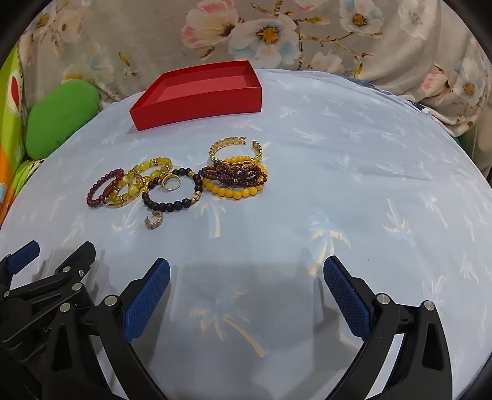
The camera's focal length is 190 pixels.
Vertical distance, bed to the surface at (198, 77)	3.3 cm
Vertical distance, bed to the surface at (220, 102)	2.2 cm
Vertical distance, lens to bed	12.6 cm
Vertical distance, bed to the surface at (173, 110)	2.2 cm
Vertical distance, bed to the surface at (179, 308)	0.0 cm
